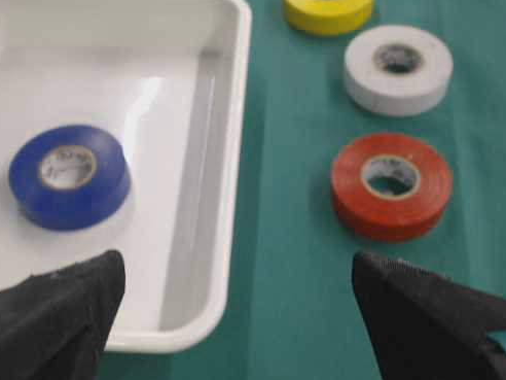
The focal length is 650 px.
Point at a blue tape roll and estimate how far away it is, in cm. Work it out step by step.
Pixel: (69, 177)
Opposite edges: (14, 194), (126, 161)
Apparent span = sqrt((126 - 14)^2 + (194 - 161)^2) = 117 px
Real span ≈ 7.2 cm
Distance from the camera = focal length * real span / apparent span = 650 * 7.2 / 117 = 40.0 cm
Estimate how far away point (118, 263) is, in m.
0.164
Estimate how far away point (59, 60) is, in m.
0.510
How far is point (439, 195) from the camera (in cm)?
40.1
